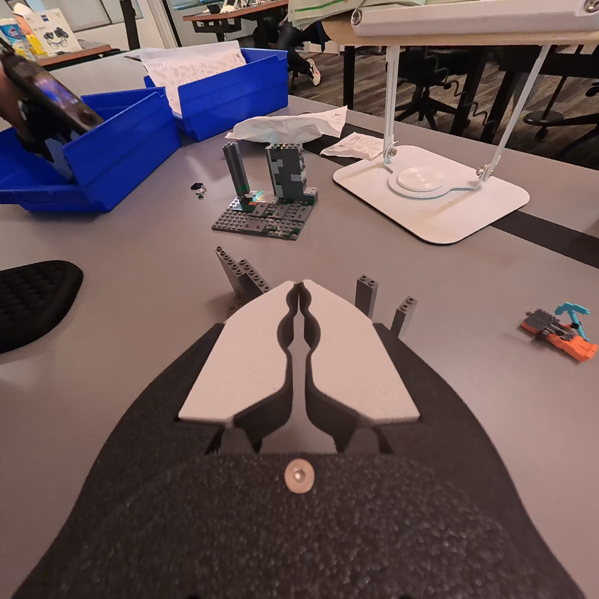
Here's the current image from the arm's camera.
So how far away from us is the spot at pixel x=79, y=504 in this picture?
50 millimetres
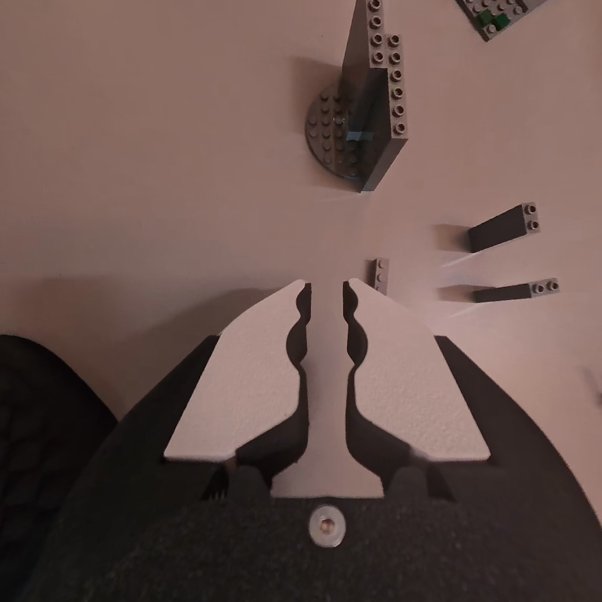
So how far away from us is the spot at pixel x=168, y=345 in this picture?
191 millimetres
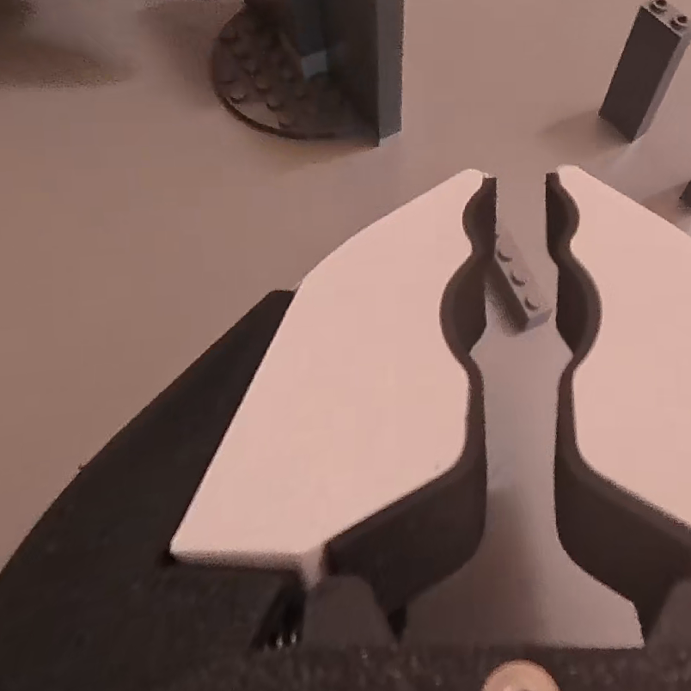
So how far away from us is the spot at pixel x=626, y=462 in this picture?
70 millimetres
